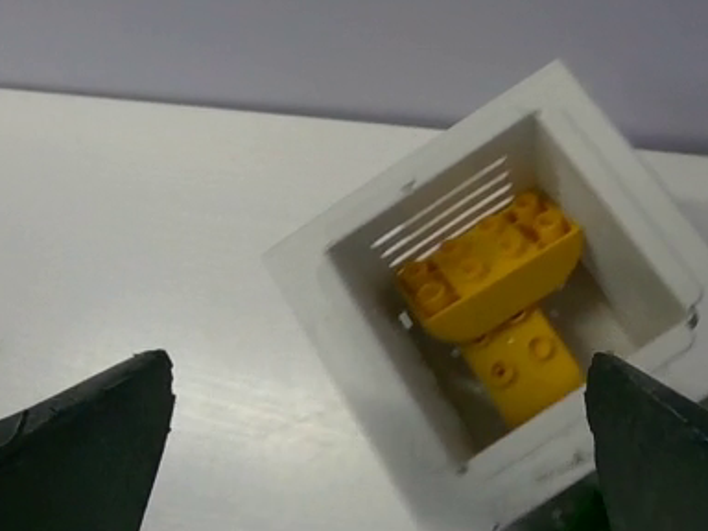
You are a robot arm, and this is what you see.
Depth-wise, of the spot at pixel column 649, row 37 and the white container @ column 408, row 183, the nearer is the white container @ column 408, row 183.
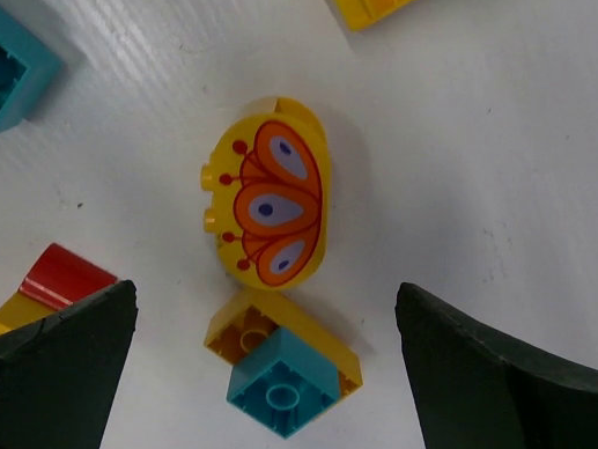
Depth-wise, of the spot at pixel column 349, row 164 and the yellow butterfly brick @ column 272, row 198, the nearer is the yellow butterfly brick @ column 272, row 198.
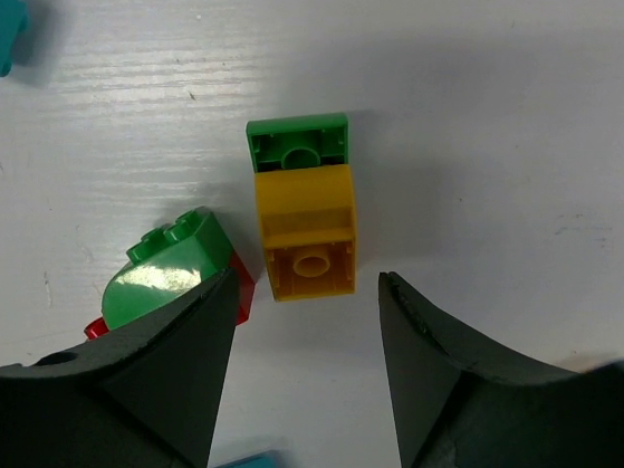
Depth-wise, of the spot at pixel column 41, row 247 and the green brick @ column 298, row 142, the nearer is the green brick @ column 298, row 142.
